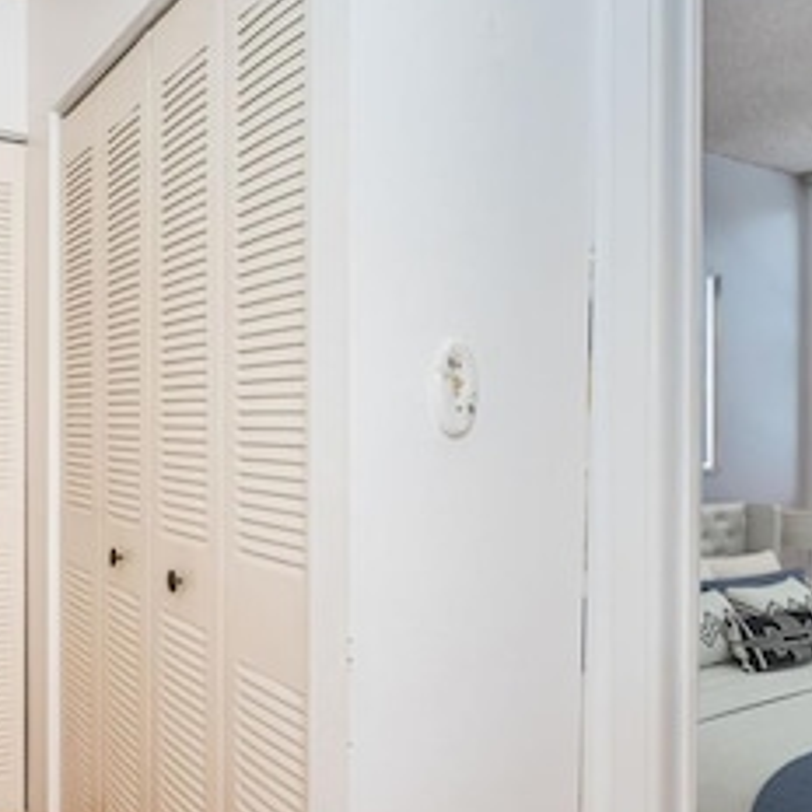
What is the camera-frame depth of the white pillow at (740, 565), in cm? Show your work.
Edge pixels: (698, 570), (781, 561)
Actual size across the line of sight ≈ 32.6 cm
Size in the image = √((781 - 698)² + (570 - 561)²) = 83 px
Focal length ≈ 910 px
Distance from the camera = focal length · actual size / size in the image = 910 · 32.6 / 83 = 357.4 cm
